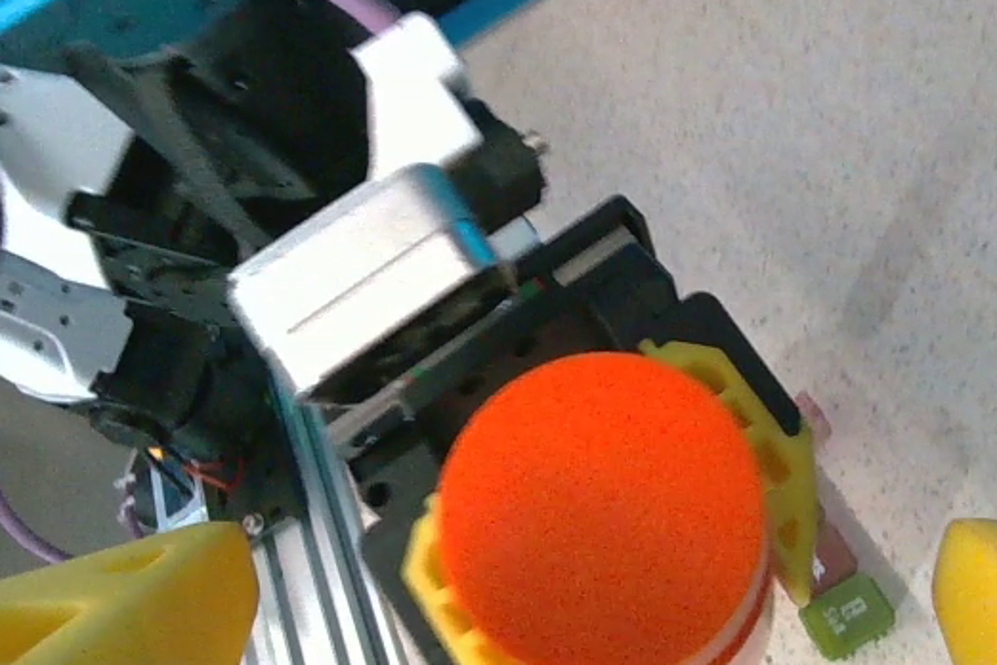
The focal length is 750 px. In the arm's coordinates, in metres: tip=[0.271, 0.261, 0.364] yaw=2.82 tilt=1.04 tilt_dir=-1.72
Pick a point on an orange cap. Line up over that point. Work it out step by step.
Orange cap: at (602, 513)
Going straight down, the gripper lands at: (618, 577)
Error right in the picture ≈ -0.002 m
Error up in the picture ≈ 0.008 m
Picture right, in the arm's axes = (cos(yaw), sin(yaw)) = (cos(2.82), sin(2.82)) = (-0.949, 0.316)
Picture up, in the arm's axes = (-sin(yaw), cos(yaw)) = (-0.316, -0.949)
Move = error right × picture right + error up × picture up = -0.002 × (-0.949, 0.316) + 0.008 × (-0.316, -0.949) = (-0.001, -0.008) m
New position = tip + move = (0.271, 0.261) + (-0.001, -0.008) = (0.270, 0.253) m
Length of the move = √((-0.001)² + (-0.008)²) = 0.008 m
Lined up already (within 0.02 m)? 0.008 < 0.02, so yes
